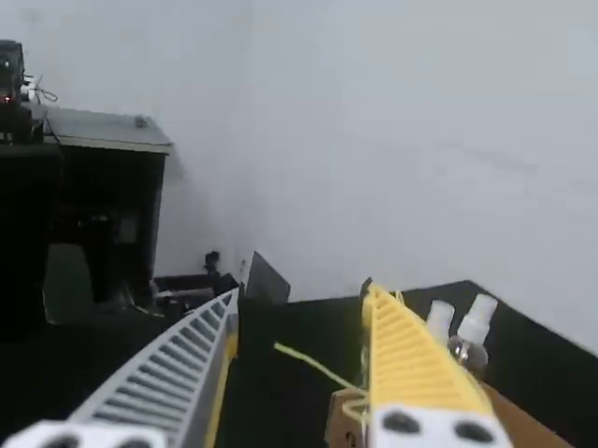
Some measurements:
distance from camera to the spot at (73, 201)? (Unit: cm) About 174.3 cm
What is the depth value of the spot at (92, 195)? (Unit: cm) About 175.6 cm
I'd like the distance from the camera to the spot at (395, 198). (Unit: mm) About 954 mm
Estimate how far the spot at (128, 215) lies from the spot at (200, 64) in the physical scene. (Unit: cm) About 70.3 cm
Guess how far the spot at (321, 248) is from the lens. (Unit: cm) About 121.5 cm
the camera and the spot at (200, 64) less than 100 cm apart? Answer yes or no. No
